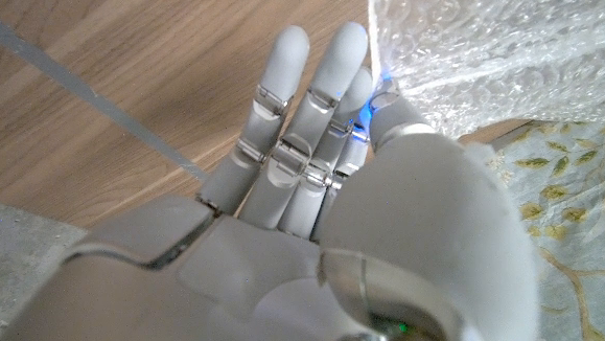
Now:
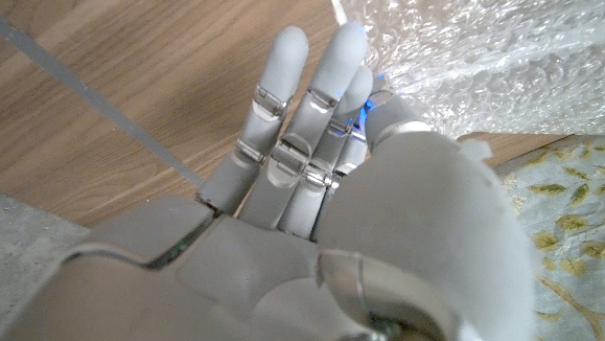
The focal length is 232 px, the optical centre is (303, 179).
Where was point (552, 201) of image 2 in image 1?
[536, 174]
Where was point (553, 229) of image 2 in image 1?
[538, 199]
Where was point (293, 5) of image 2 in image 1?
[298, 4]
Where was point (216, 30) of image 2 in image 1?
[225, 32]
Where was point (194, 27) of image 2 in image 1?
[204, 30]
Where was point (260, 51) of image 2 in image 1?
[267, 50]
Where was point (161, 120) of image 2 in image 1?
[170, 123]
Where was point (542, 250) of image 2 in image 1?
[529, 219]
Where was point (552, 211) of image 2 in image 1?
[536, 183]
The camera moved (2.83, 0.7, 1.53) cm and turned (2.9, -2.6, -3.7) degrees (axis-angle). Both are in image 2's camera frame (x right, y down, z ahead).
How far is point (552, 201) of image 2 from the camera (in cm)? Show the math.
Same point in image 1: (536, 174)
Lens distortion: small
Without the rotation = (536, 174) rotated by (-2.9, 2.6, 3.7) degrees = (558, 202)
Parallax in x = 558 − 552 = 6 px, too small to triangulate
Depth by eye ≈ 41.8 cm
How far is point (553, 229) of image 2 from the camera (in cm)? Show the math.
Same point in image 1: (538, 199)
Lens distortion: small
Without the rotation = (538, 199) rotated by (-2.9, 2.6, 3.7) degrees = (560, 229)
Parallax in x = 560 − 553 = 7 px, too small to triangulate
Depth by eye ≈ 39.7 cm
